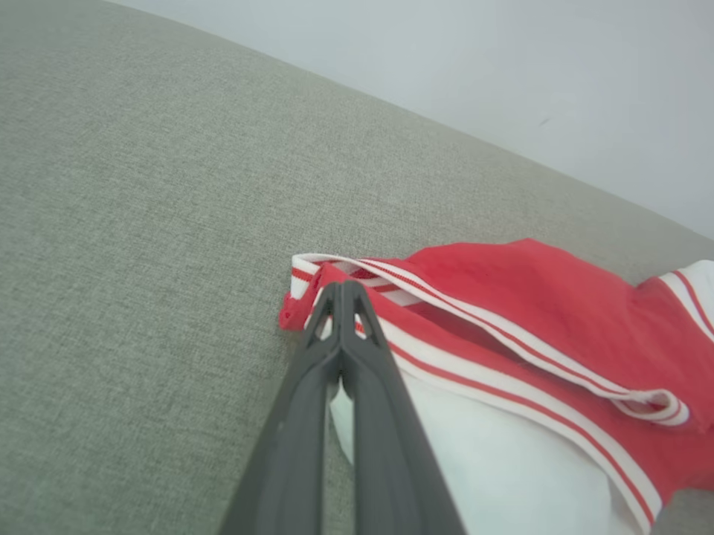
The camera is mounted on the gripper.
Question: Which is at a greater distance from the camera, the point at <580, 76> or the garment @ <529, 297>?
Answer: That's the point at <580, 76>.

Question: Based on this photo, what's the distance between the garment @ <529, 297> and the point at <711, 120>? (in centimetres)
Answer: It's about 55.0cm.

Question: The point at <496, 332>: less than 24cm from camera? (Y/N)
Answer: Y

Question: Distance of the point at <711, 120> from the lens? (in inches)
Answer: That's 19.3in.

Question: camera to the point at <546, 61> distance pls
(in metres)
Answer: Roughly 0.471m from the viewpoint.

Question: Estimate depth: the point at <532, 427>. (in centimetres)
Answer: Depth: 14.0cm.

